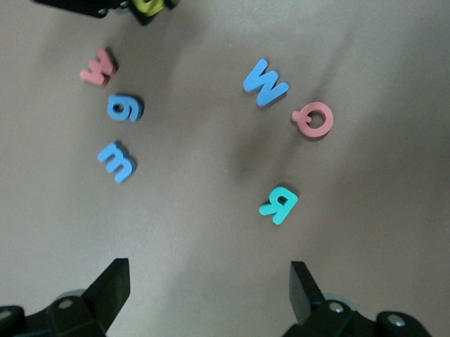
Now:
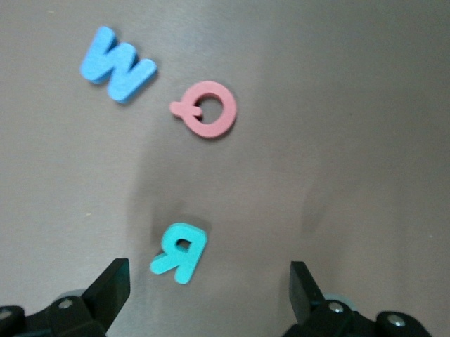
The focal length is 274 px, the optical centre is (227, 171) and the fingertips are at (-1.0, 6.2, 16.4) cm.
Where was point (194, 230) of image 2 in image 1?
[290, 193]
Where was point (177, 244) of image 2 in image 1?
[278, 199]
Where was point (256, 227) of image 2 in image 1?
[329, 199]
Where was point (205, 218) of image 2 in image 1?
[298, 187]
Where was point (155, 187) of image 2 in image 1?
[269, 162]
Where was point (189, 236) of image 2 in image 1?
[287, 195]
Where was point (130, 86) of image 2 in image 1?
[270, 97]
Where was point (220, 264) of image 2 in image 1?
[301, 218]
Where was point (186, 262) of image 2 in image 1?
[282, 212]
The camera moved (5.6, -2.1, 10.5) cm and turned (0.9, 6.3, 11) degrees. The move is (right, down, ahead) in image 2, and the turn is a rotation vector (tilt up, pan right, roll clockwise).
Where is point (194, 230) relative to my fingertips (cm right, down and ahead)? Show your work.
In image 1: (290, 193)
Lens distortion: small
Corrected for the turn = (290, 193) rotated by (-0.9, -6.3, -11) degrees = (263, 187)
Parallax in x = 263 − 194 = 69 px
Pixels from centre = 263 − 227 = 36 px
Depth = (focal length × move right − pixels from centre × move ahead) ÷ parallax = (274 × 5.6 − 36 × 10.5) ÷ 69 = (1534.4 − 378) ÷ 69 = 1156.4 ÷ 69 = 16.8 cm
Right of the camera = (x − centre x) × depth ÷ focal length = (194 − 227) × 16.8 ÷ 274 = -2.0 cm
Down from the camera = (y − centre y) × depth ÷ focal length = (230 − 171) × 16.8 ÷ 274 = 3.6 cm
From the fingertips = (right, down, depth) − fingertips = (-2.0, 3.6, 16.8) − (-1.0, 6.2, 16.4) = (-1.0, -2.6, 0.4) cm
Between the fingers? no
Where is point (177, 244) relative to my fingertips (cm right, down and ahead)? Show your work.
In image 1: (278, 199)
Lens distortion: small
Corrected for the turn = (278, 199) rotated by (-0.9, -6.3, -11) degrees = (252, 196)
Parallax in x = 252 − 177 = 75 px
Pixels from centre = 252 − 227 = 25 px
Depth = (focal length × move right − pixels from centre × move ahead) ÷ parallax = (274 × 5.6 − 25 × 10.5) ÷ 75 = (1534.4 − 262.5) ÷ 75 = 1271.9 ÷ 75 = 17.0 cm
Right of the camera = (x − centre x) × depth ÷ focal length = (177 − 227) × 17.0 ÷ 274 = -3.1 cm
Down from the camera = (y − centre y) × depth ÷ focal length = (244 − 171) × 17.0 ÷ 274 = 4.5 cm
From the fingertips = (right, down, depth) − fingertips = (-3.1, 4.5, 17.0) − (-1.0, 6.2, 16.4) = (-2.1, -1.7, 0.6) cm
Between the fingers? maybe
